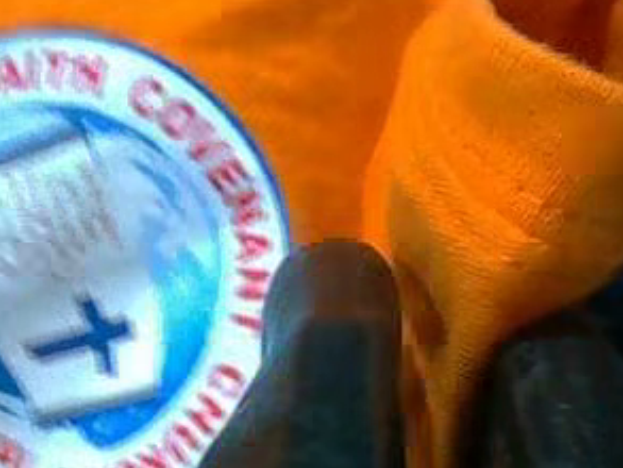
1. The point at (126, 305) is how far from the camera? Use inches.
about 6.2 inches
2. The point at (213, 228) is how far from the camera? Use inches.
about 5.8 inches
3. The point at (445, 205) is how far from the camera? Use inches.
about 2.9 inches
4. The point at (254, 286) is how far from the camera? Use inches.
about 5.7 inches
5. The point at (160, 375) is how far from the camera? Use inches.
about 6.1 inches
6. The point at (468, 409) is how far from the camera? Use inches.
about 2.8 inches
